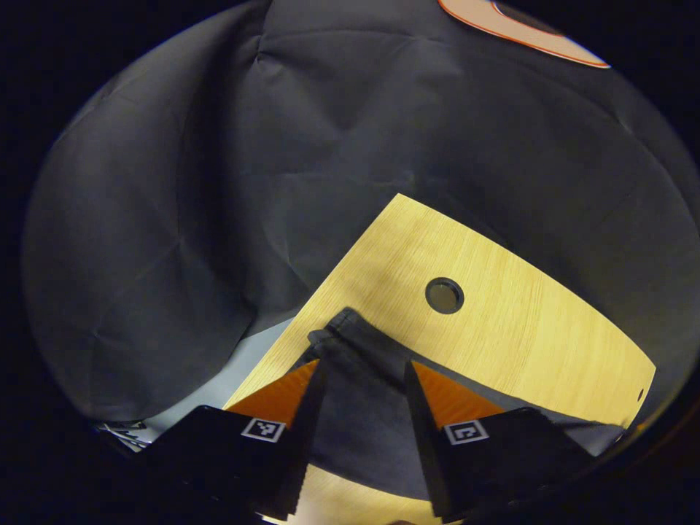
true distance the point at x=438, y=428 to the point at x=195, y=334 = 68.1 cm
camera-to-point at x=225, y=363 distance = 77.4 cm
the point at x=214, y=332 z distance from camera = 59.6 cm
the point at x=438, y=438 range from camera = 5.3 cm
further back: the point at x=276, y=396 or the point at x=195, y=334 = the point at x=195, y=334
distance from camera to the point at x=438, y=428 = 5.9 cm
